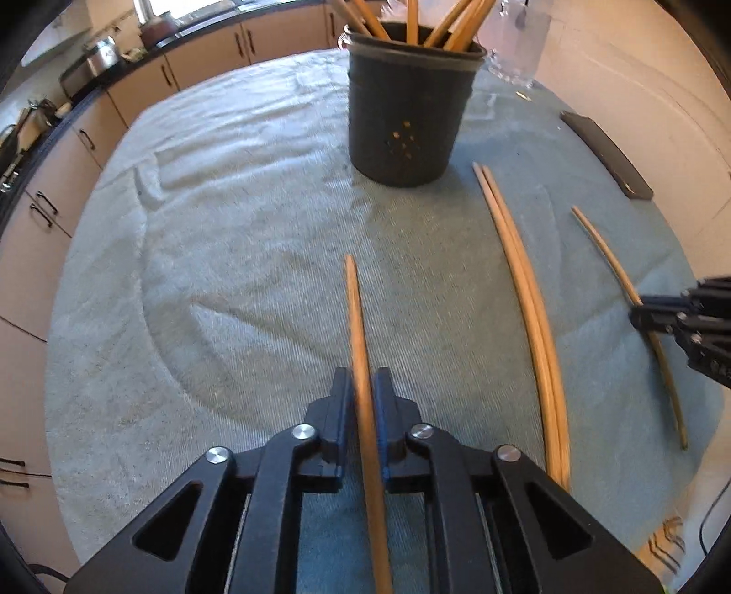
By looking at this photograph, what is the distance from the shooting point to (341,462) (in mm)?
71

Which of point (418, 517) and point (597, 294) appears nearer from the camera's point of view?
point (418, 517)

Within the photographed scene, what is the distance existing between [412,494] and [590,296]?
167mm

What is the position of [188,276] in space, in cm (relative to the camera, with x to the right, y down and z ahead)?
(-10.9, -1.8, 15.1)

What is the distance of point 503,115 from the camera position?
0.232m

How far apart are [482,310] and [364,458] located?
9.6 cm

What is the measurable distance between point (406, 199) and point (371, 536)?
19.1 cm

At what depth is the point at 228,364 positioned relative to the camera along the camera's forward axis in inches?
5.15

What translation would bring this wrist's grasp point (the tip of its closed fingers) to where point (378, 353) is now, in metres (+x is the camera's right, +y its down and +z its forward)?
(0.008, -0.011, 0.003)

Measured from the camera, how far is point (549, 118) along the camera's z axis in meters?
0.246

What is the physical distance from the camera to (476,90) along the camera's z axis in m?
0.257

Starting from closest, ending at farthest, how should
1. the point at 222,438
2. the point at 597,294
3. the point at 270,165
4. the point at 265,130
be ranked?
the point at 222,438
the point at 597,294
the point at 270,165
the point at 265,130

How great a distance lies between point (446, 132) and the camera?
0.143 m

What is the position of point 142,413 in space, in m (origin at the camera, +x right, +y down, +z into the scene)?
(-0.128, 0.063, 0.117)

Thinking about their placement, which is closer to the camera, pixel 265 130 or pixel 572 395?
pixel 572 395

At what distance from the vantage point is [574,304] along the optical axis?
0.471 ft

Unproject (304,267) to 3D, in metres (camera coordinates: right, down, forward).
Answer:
(-0.033, -0.021, 0.153)

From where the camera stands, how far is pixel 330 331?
0.455 feet

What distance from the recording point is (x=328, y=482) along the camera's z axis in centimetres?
6.5

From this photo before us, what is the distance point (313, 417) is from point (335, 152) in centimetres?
18.7

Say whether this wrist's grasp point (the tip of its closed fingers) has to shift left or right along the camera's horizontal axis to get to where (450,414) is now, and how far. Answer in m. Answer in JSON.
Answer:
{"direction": "right", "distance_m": 0.042}

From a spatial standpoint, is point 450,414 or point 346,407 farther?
point 450,414

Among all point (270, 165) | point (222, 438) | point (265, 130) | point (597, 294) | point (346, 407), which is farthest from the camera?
point (265, 130)

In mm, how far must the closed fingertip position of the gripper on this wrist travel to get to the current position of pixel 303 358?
30

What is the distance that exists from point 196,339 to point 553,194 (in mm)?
280

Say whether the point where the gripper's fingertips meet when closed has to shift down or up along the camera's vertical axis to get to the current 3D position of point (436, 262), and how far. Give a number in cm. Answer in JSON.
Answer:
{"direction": "up", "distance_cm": 5.9}

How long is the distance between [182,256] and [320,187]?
0.344 ft
